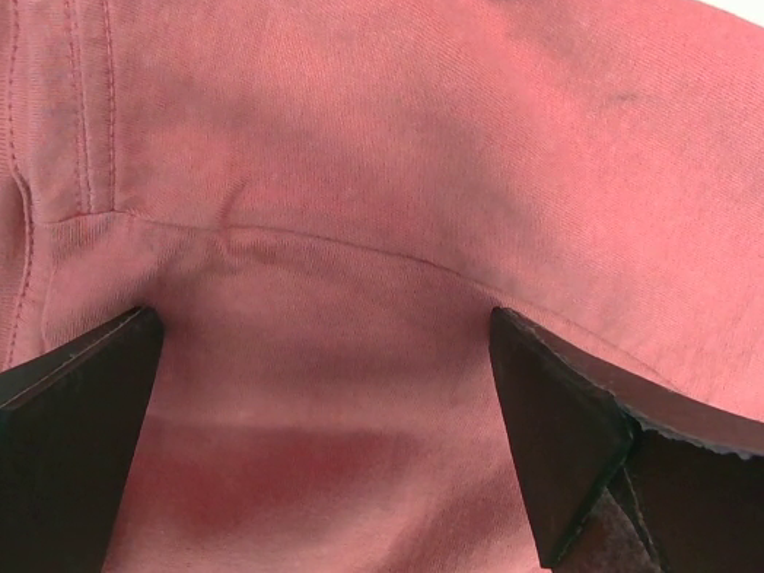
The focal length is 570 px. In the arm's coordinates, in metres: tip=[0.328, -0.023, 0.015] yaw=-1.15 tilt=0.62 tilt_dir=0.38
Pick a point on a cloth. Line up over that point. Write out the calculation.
Cloth: pixel (322, 117)
Going straight down, the gripper lands at: (322, 317)
Offset right in the picture ≈ 0.000 m
Offset up in the picture ≈ 0.052 m
Picture right, in the arm's axes = (cos(yaw), sin(yaw)) = (cos(-1.15), sin(-1.15)) = (0.408, -0.913)
Picture up, in the arm's axes = (-sin(yaw), cos(yaw)) = (0.913, 0.408)
Move = offset right × picture right + offset up × picture up = 0.000 × (0.408, -0.913) + 0.052 × (0.913, 0.408) = (0.047, 0.021) m
New position = tip + move = (0.328, -0.023) + (0.047, 0.021) = (0.375, -0.002) m
Distance to move = √(0.047² + 0.021²) = 0.051 m
Already lined up (within 0.02 m)? 0.051 ≥ 0.02, so no
